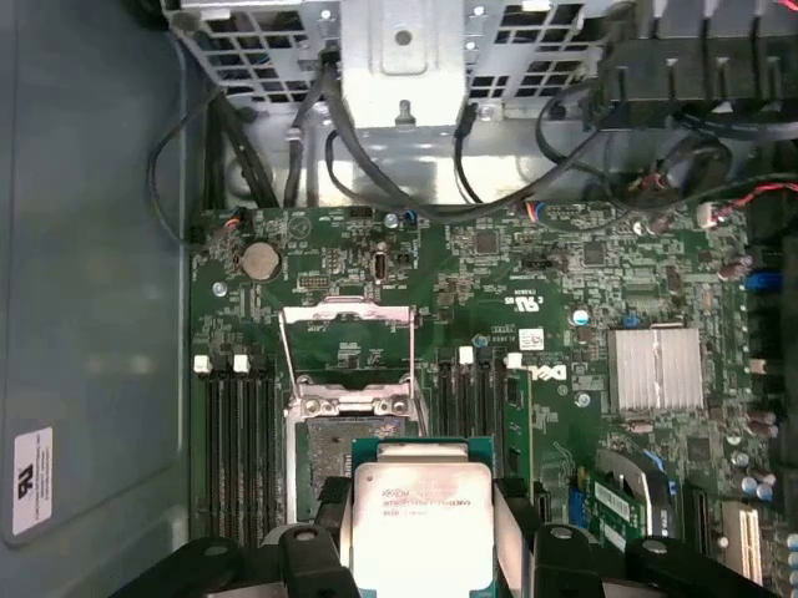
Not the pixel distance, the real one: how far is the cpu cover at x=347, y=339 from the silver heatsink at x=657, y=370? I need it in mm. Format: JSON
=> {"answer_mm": 163}
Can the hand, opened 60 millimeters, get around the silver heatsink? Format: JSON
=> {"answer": true}
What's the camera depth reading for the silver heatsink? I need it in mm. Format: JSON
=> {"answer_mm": 254}
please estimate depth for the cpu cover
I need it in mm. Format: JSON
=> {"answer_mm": 267}
